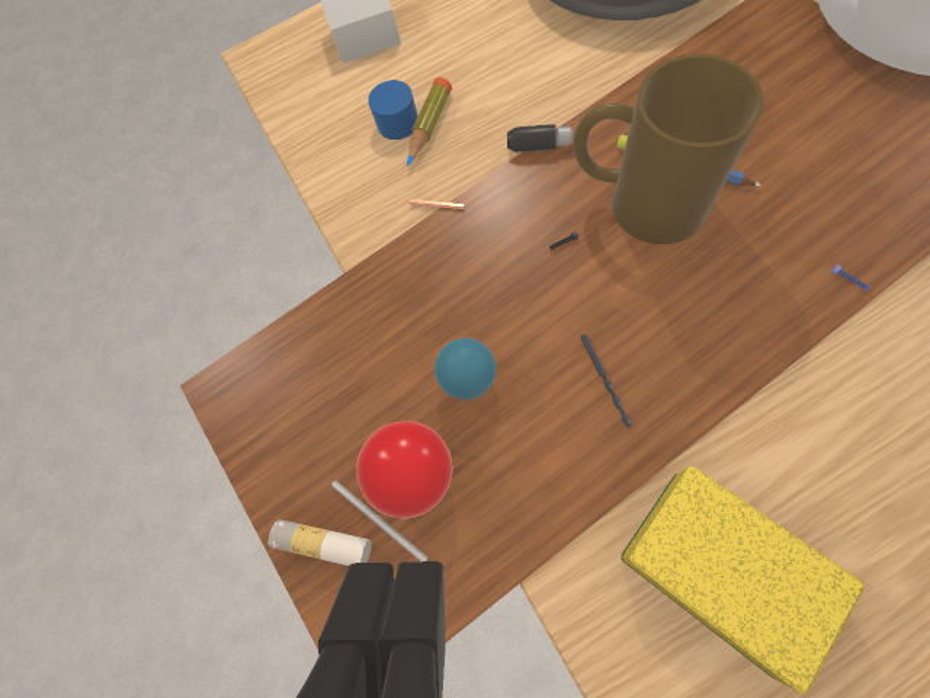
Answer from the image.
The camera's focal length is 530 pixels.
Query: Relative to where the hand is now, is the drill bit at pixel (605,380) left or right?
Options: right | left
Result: right
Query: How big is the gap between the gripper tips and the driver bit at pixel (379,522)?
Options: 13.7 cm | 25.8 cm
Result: 25.8 cm
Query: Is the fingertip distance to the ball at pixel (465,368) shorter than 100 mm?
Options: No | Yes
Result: No
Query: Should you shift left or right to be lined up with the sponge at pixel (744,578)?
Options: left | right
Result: right
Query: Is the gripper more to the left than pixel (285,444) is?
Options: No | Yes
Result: No
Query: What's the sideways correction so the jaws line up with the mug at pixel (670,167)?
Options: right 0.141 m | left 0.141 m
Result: right 0.141 m
